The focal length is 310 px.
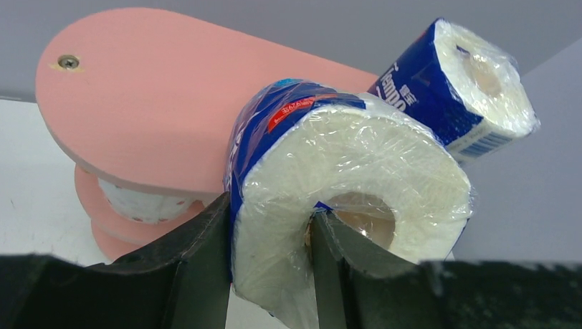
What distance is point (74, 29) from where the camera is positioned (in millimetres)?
236

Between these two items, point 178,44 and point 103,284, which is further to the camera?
point 178,44

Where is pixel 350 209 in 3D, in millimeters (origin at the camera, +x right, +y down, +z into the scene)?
(24, 18, 124)

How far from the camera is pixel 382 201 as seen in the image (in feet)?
0.406

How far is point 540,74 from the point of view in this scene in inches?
26.08

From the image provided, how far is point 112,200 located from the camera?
0.990 ft

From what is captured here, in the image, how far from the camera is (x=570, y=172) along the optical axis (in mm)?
605

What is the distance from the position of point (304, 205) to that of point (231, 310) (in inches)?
18.91

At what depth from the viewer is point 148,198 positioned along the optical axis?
27.5 centimetres

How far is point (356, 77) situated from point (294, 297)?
0.923 ft

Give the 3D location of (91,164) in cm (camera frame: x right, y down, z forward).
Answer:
(-13.0, 0.0, 19.7)

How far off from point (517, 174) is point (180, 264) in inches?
32.13

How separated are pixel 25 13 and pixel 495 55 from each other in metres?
0.549

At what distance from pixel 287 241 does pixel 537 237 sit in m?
0.747

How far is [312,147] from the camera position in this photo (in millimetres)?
112

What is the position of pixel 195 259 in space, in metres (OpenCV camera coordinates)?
(-0.024, 0.024, 0.077)

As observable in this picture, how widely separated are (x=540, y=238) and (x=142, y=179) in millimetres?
769

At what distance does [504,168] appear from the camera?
2.348 feet

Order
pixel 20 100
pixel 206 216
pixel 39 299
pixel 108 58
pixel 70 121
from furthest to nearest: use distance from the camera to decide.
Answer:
1. pixel 20 100
2. pixel 108 58
3. pixel 70 121
4. pixel 206 216
5. pixel 39 299

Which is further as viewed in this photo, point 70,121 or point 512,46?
point 512,46

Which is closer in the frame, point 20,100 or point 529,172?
point 20,100

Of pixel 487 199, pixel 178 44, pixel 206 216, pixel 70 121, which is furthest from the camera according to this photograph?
pixel 487 199

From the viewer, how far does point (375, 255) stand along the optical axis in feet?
0.253
